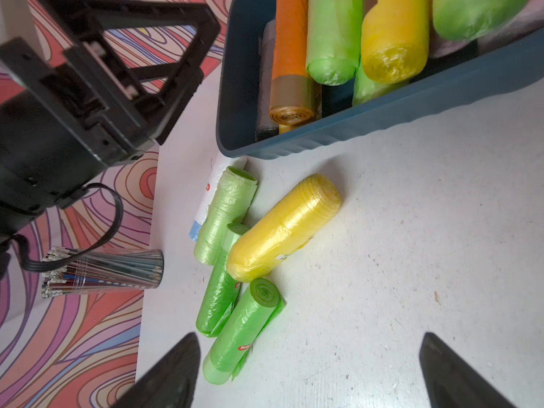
Query: To back off from the pale green roll located at (236, 189), should the gripper head right or left in the camera's view? Return JSON.
Result: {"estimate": "right"}
Query: If the gripper visits the pale green roll located at (236, 189) and then comes home, is the homeward part of the trip rightward as seen from the wrist camera? Return JSON.
Result: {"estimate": "yes"}
